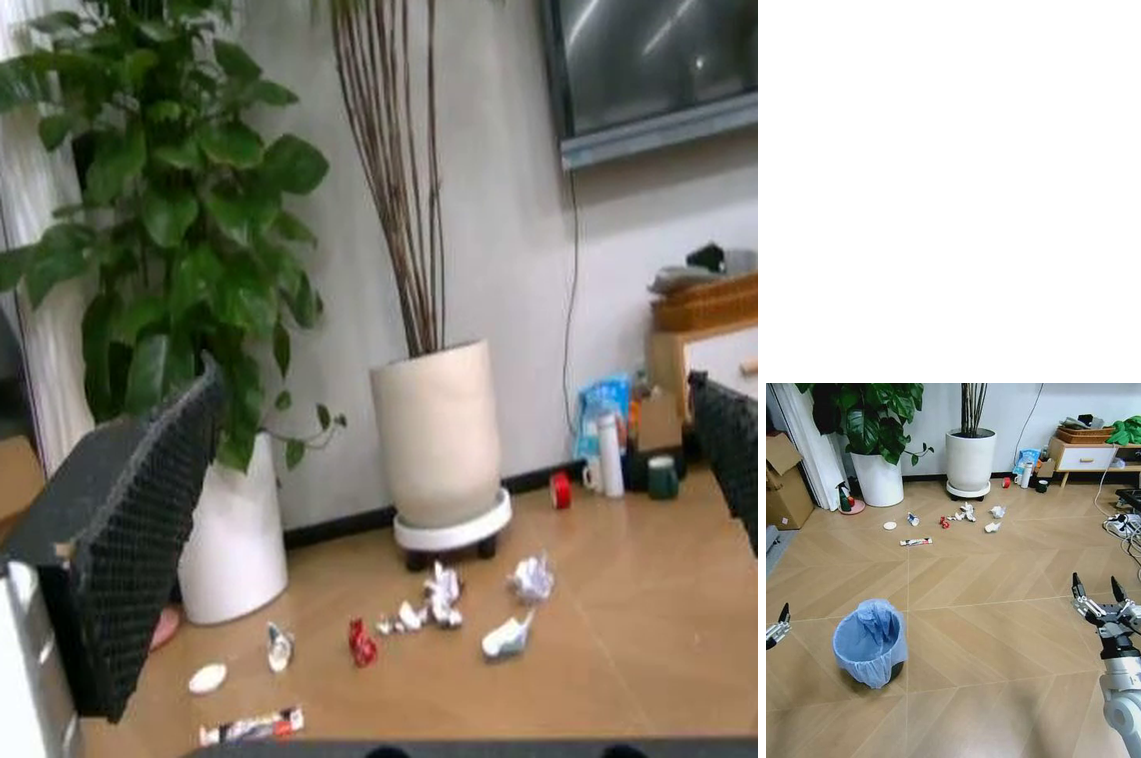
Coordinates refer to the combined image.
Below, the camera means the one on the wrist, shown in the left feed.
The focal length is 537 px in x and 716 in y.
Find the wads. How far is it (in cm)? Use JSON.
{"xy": [511, 637], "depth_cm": 115.4}
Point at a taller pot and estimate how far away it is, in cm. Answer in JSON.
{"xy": [441, 442], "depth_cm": 158.9}
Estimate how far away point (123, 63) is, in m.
1.44
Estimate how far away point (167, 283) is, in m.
1.54
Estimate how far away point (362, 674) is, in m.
1.23
